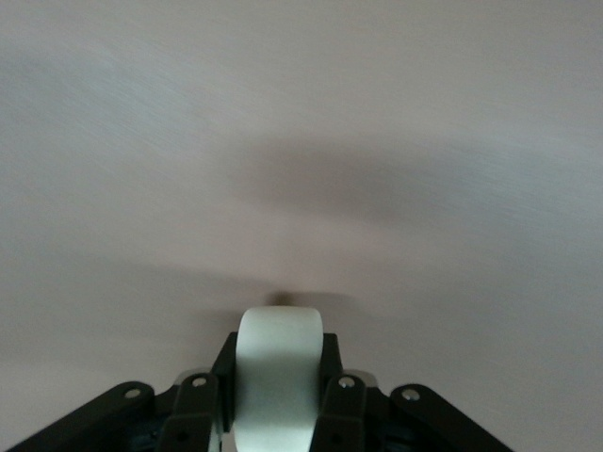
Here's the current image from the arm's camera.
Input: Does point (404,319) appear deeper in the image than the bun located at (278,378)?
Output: Yes.
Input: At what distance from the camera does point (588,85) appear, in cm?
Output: Roughly 15.8 centimeters.
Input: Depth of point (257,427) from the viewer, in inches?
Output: 5.0 inches from the camera.
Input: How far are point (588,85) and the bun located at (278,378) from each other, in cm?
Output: They're about 17.9 centimeters apart.
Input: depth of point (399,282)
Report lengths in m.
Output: Its depth is about 0.176 meters.
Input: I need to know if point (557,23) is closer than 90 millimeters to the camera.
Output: No.
